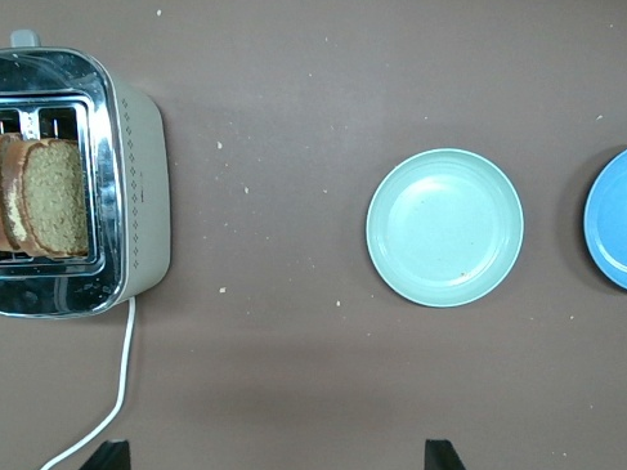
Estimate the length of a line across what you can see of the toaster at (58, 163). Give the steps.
Physical size ≈ 24.6 cm
Edge pixels: (47, 48), (74, 316)
Size in the image = √((74 - 47)² + (316 - 48)²) = 269 px
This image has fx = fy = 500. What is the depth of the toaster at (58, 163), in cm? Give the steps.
Distance from the camera = focal length × physical size / size in the image = 500 × 24.6 / 269 = 45.7 cm
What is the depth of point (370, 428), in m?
0.677
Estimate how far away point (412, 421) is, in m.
0.676
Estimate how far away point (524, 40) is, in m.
0.624
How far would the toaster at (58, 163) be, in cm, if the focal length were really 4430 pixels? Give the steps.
Distance from the camera = focal length × physical size / size in the image = 4430 × 24.6 / 269 = 405.1 cm
